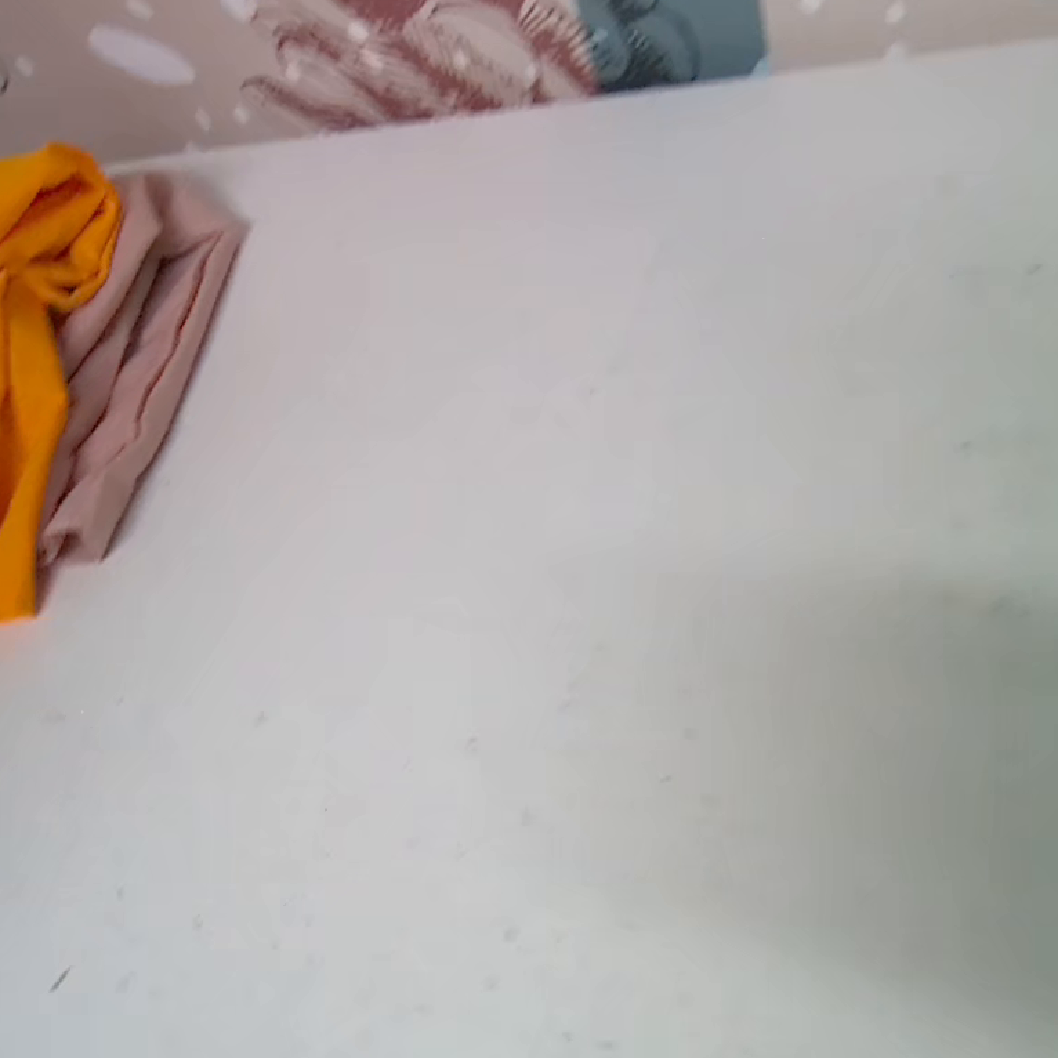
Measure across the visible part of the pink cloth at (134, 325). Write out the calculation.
Actual span ≈ 21.2 cm
Edge pixels: (41, 562), (190, 186)
Apparent span = √((190 − 41)² + (562 − 186)²) = 404 px
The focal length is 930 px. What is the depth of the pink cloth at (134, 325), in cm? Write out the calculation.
Distance = focal length × actual span / apparent span = 930 × 21.2 / 404 = 48.8 cm
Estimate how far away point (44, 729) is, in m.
0.384
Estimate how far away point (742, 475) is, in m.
0.322
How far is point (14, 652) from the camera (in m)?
0.413
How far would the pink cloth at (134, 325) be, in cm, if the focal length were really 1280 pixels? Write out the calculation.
Distance = focal length × actual span / apparent span = 1280 × 21.2 / 404 = 67.2 cm
